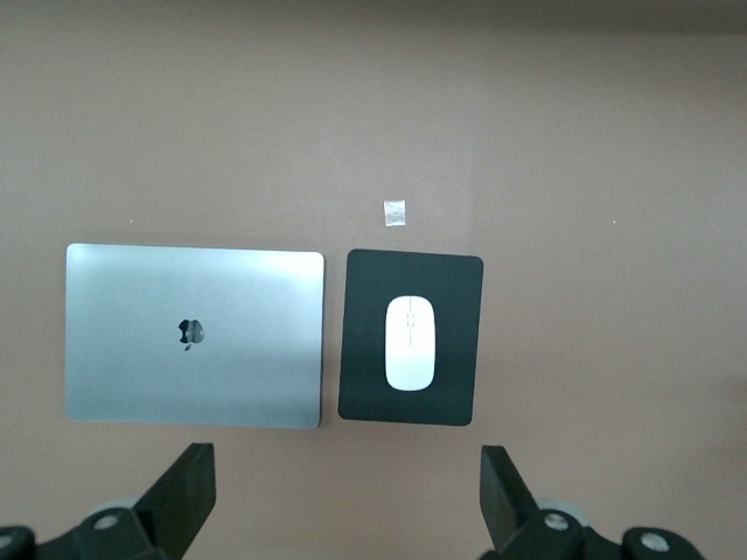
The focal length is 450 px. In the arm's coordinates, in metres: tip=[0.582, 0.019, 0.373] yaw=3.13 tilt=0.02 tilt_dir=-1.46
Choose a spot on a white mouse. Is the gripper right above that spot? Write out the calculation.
White mouse: at (411, 323)
Spot straight below the gripper: (370, 316)
Offset right in the image ≈ 0.049 m
Offset up in the image ≈ -0.008 m
Image right, in the arm's axes = (cos(yaw), sin(yaw)) = (cos(3.13), sin(3.13)) = (-1.000, 0.012)
Image up, in the arm's axes = (-sin(yaw), cos(yaw)) = (-0.012, -1.000)
Move = offset right × image right + offset up × image up = 0.049 × (-1.000, 0.012) + (-0.008) × (-0.012, -1.000) = (-0.049, 0.009) m
New position = tip + move = (0.582, 0.019) + (-0.049, 0.009) = (0.533, 0.028) m
Distance to move = √((-0.049)² + 0.009²) = 0.050 m
Lined up (within 0.02 m)? 0.050 ≥ 0.02, so no
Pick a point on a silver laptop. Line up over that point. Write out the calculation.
Silver laptop: at (182, 335)
Spot straight below the gripper: (370, 316)
Offset right in the image ≈ -0.218 m
Offset up in the image ≈ -0.016 m
Image right, in the arm's axes = (cos(yaw), sin(yaw)) = (cos(3.13), sin(3.13)) = (-1.000, 0.012)
Image up, in the arm's axes = (-sin(yaw), cos(yaw)) = (-0.012, -1.000)
Move = offset right × image right + offset up × image up = -0.218 × (-1.000, 0.012) + (-0.016) × (-0.012, -1.000) = (0.218, 0.013) m
New position = tip + move = (0.582, 0.019) + (0.218, 0.013) = (0.800, 0.032) m
Distance to move = √(0.218² + 0.013²) = 0.218 m
Lined up already (within 0.02 m)? 0.218 ≥ 0.02, so no
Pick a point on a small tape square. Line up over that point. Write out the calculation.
Small tape square: at (395, 216)
Spot straight below the gripper: (370, 316)
Offset right in the image ≈ 0.033 m
Offset up in the image ≈ 0.117 m
Image right, in the arm's axes = (cos(yaw), sin(yaw)) = (cos(3.13), sin(3.13)) = (-1.000, 0.012)
Image up, in the arm's axes = (-sin(yaw), cos(yaw)) = (-0.012, -1.000)
Move = offset right × image right + offset up × image up = 0.033 × (-1.000, 0.012) + 0.117 × (-0.012, -1.000) = (-0.034, -0.117) m
New position = tip + move = (0.582, 0.019) + (-0.034, -0.117) = (0.548, -0.098) m
Distance to move = √((-0.034)² + (-0.117)²) = 0.122 m
Lined up already (within 0.02 m)? 0.122 ≥ 0.02, so no
